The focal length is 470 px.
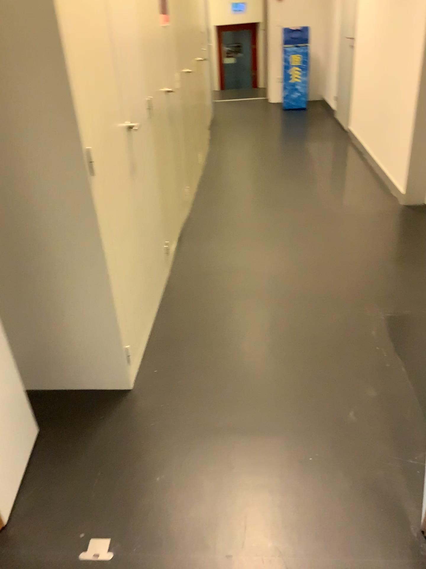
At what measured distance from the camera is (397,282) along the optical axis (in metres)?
2.59

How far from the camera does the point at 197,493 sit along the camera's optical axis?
1523 millimetres

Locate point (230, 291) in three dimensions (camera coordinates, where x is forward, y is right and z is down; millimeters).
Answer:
(2621, 104, 71)

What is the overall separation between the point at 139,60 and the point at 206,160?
2784 mm

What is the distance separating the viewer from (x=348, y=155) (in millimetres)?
4859

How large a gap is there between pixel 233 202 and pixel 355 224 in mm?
1032

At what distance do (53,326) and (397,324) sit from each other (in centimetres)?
156

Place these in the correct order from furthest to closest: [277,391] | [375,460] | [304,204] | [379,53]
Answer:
[379,53] → [304,204] → [277,391] → [375,460]

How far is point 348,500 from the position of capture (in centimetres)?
147

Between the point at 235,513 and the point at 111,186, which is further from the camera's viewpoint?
the point at 111,186

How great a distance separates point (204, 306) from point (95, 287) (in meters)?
0.86

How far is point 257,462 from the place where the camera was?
1.61 metres

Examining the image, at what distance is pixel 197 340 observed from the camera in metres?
2.25

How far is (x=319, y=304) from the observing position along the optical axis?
2.44m

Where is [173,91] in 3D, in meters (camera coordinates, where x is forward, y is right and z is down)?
(3.15, -0.26, -1.25)

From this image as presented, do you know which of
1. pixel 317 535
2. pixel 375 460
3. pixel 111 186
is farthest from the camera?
pixel 111 186

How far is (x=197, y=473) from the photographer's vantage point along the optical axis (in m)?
1.59

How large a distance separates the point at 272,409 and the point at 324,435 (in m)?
0.22

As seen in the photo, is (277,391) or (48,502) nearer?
(48,502)

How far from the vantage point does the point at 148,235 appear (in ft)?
7.71

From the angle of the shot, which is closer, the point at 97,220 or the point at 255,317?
the point at 97,220

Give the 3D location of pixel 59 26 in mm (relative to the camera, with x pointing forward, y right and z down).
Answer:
(1333, -431, -711)

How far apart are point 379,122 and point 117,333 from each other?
3.21 m
